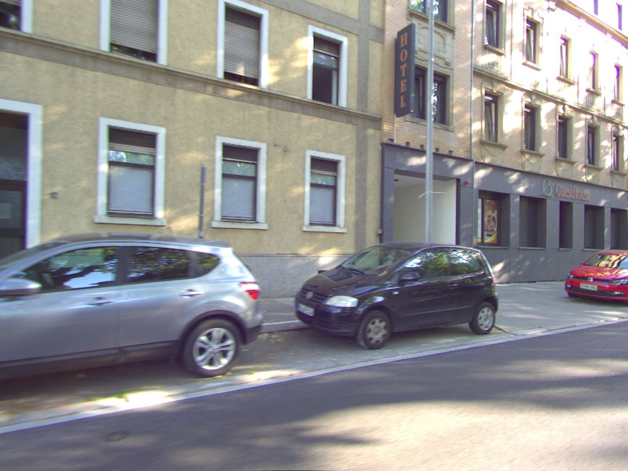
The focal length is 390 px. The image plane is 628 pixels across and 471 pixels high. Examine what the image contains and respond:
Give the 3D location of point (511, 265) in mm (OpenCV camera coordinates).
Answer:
(7623, 1118, 15390)

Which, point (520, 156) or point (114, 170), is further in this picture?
point (520, 156)

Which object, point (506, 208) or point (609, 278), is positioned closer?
point (609, 278)

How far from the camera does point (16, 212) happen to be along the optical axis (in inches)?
308

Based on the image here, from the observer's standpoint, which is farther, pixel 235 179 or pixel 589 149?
pixel 589 149

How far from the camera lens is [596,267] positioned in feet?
37.9

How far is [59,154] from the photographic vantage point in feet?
24.4

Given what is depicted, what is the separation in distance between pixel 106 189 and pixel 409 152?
28.5 ft

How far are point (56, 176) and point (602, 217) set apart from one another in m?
22.4

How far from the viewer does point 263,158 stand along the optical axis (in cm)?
980

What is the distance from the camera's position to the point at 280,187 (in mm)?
10033

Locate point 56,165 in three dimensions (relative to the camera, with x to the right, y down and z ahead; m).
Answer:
(-5.10, -1.34, 7.41)

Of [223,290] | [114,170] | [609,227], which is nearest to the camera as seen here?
[223,290]

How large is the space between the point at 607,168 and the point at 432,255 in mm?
17004

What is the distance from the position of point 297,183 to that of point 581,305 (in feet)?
25.8

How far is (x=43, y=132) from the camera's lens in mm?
7263

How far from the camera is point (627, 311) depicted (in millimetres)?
9723

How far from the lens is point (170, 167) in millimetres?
8562

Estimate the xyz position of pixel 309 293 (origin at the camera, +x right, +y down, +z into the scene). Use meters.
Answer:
(-0.08, 0.88, 6.07)

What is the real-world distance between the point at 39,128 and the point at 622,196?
2489 cm

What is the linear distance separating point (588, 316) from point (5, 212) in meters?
12.9

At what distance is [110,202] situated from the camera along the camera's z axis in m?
8.14

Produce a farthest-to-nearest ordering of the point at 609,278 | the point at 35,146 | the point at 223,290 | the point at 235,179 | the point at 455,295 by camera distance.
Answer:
the point at 609,278
the point at 235,179
the point at 35,146
the point at 455,295
the point at 223,290
